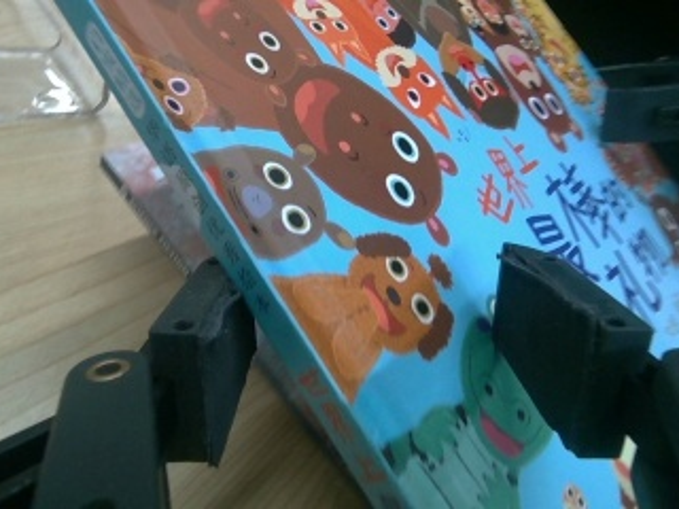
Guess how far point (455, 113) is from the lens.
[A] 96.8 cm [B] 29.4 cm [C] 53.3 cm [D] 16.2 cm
D
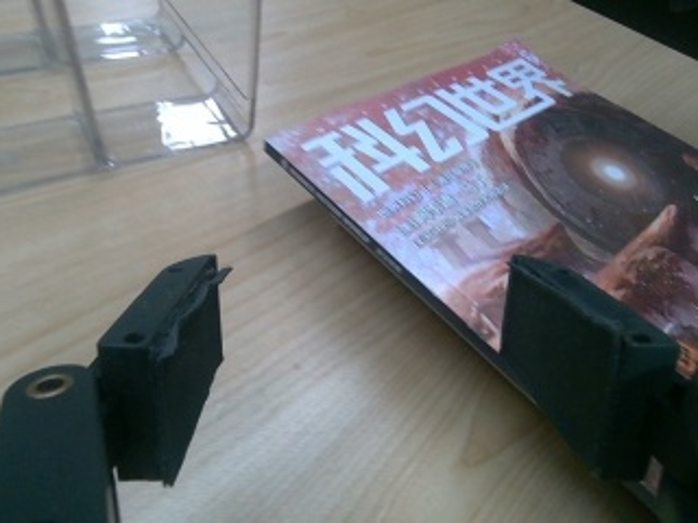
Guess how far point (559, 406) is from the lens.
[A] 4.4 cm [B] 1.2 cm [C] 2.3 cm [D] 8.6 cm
D
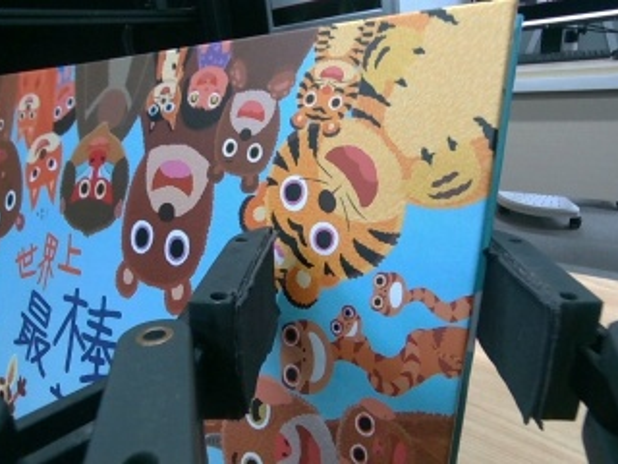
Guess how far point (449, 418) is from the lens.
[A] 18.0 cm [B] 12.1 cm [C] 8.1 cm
C
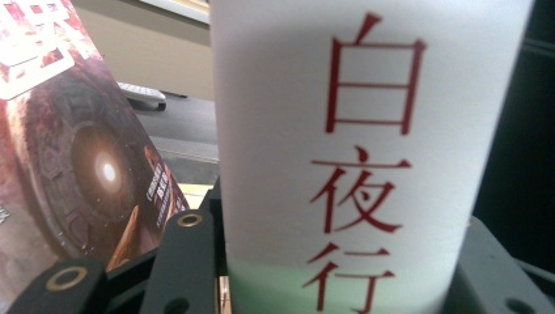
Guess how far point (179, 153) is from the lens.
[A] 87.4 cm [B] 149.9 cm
B
